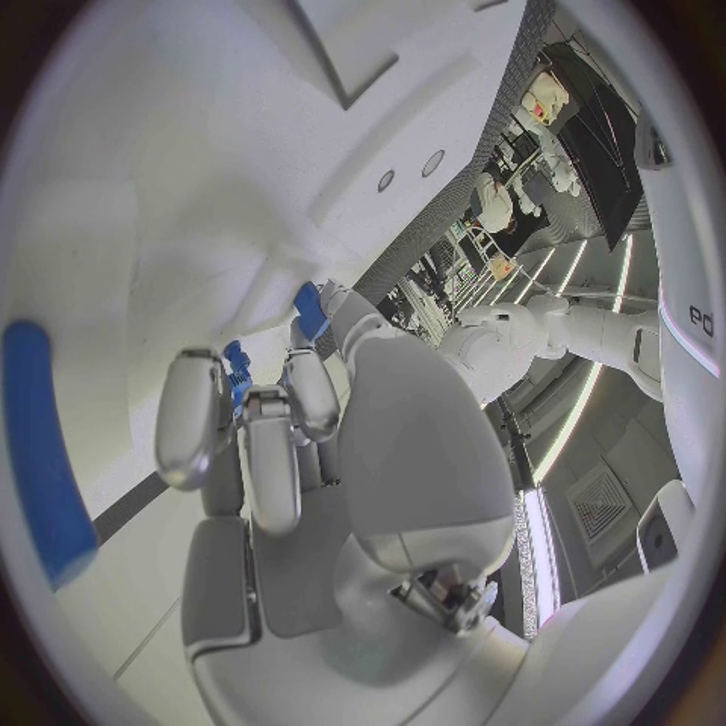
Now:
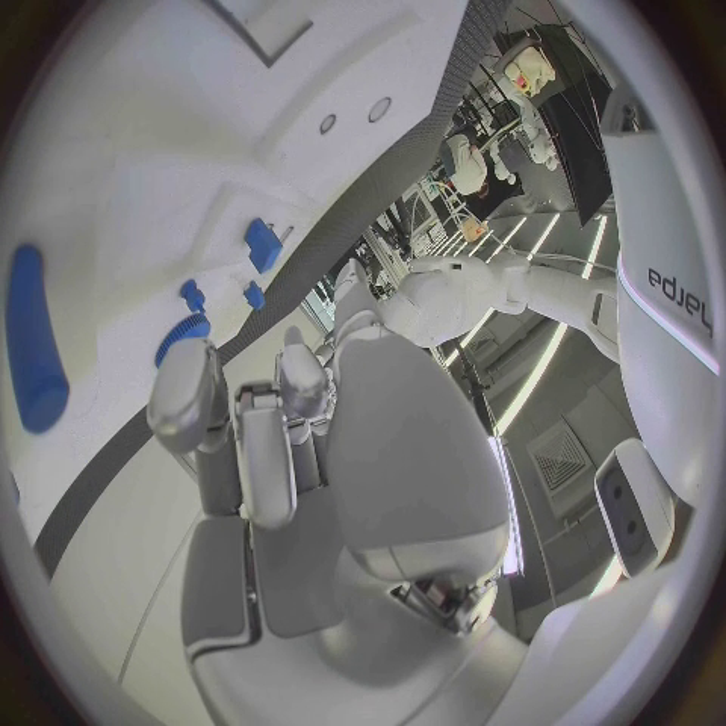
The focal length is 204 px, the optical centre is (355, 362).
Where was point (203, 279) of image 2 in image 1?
[248, 340]
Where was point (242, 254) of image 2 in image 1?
[290, 315]
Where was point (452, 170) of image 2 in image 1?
[479, 209]
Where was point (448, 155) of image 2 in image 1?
[474, 194]
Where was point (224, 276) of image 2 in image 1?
[270, 336]
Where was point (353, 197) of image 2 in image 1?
[395, 250]
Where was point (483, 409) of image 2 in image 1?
[523, 459]
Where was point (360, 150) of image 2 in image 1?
[409, 205]
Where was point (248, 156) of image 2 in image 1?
[303, 215]
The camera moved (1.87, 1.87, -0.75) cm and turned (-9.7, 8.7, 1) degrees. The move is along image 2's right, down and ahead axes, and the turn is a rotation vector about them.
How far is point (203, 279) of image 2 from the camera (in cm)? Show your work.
Same point in image 1: (248, 340)
Lens distortion: too large to triangulate
Depth by eye ≈ 12.8 cm
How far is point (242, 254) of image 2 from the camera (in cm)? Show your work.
Same point in image 1: (290, 315)
Lens distortion: too large to triangulate
Depth by eye ≈ 14.8 cm
